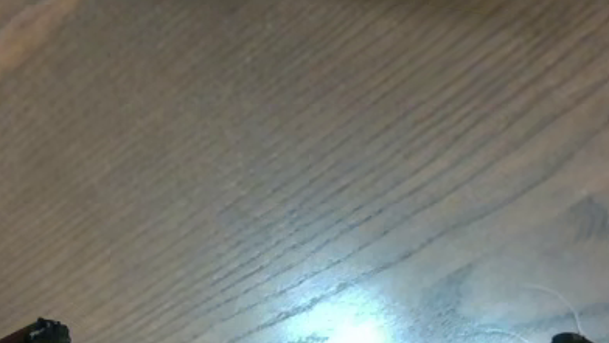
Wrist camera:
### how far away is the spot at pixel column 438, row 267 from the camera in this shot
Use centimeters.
Around 21.9 cm

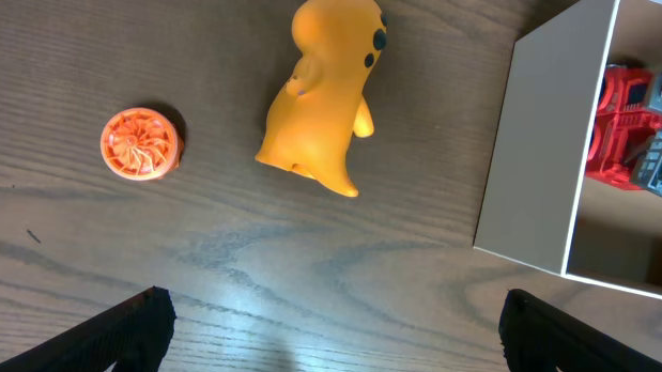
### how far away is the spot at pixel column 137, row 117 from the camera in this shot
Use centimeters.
Around 24.6 cm

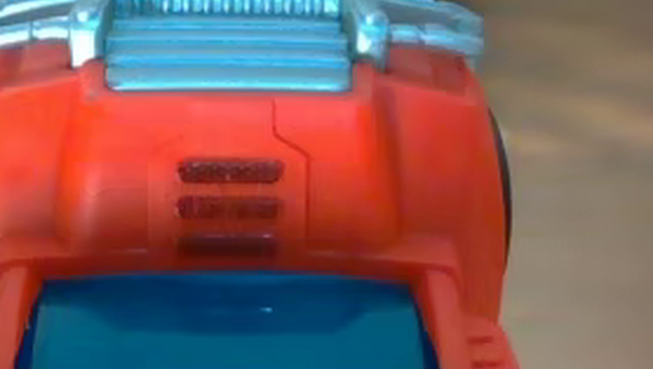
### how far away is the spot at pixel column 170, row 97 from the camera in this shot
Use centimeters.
Around 7.8 cm

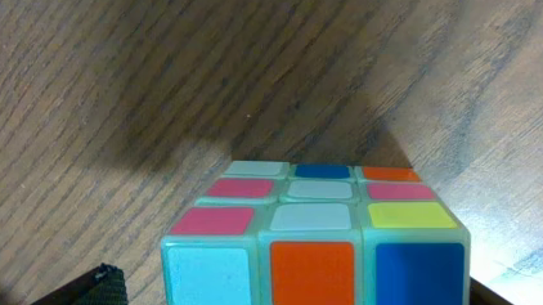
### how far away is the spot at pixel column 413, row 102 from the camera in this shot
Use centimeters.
Around 12.0 cm

